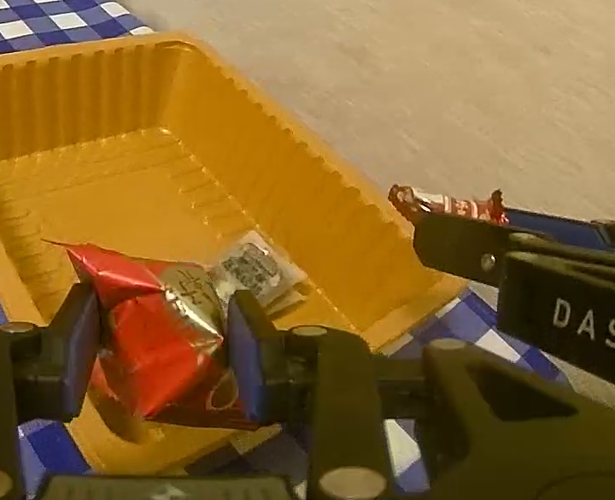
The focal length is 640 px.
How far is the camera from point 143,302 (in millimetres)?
143

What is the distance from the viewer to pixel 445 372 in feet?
0.31

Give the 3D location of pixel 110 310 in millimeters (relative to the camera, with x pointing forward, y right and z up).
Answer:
(143, -45, -15)

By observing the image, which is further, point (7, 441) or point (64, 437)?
point (64, 437)

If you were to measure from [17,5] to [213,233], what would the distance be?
1.076ft

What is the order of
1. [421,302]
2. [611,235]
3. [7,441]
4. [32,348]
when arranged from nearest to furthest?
[7,441], [32,348], [611,235], [421,302]

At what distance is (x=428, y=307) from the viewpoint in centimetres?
31.3

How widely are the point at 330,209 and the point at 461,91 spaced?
116 millimetres

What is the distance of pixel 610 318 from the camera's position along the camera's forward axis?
0.12 m

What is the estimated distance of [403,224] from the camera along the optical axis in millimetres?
354

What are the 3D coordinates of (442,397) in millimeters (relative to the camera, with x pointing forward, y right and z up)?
(90, 20, -22)

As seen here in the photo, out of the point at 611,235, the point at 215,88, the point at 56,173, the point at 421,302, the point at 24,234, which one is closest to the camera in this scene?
the point at 611,235

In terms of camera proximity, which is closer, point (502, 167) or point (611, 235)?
point (611, 235)

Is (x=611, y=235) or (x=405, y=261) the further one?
(x=405, y=261)

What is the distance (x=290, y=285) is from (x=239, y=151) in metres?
0.11

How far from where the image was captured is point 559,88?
13.85 inches

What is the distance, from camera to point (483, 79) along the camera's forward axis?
15.02 inches

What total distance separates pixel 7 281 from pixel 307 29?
30.4 centimetres

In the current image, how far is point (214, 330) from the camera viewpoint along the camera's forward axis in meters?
0.14

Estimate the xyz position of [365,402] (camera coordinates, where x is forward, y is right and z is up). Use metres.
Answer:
(0.085, 0.008, -0.021)

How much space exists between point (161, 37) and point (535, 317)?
361mm

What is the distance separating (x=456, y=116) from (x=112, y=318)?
0.32 meters

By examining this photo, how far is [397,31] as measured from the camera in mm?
407
